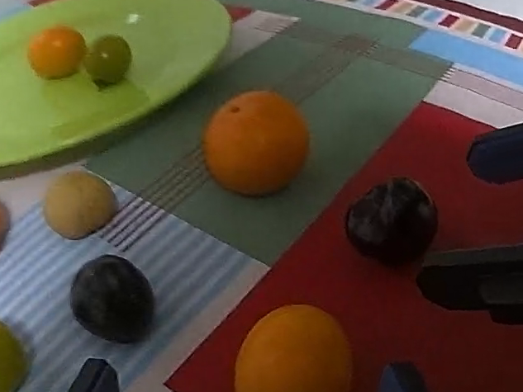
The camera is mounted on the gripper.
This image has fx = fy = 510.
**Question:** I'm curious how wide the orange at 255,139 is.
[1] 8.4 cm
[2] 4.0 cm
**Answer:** 2

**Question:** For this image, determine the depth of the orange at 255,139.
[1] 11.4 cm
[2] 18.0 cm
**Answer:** 2

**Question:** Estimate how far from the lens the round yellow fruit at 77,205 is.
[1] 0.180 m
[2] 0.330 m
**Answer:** 1

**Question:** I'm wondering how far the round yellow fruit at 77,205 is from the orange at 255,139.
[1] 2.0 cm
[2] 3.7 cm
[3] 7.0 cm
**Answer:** 3

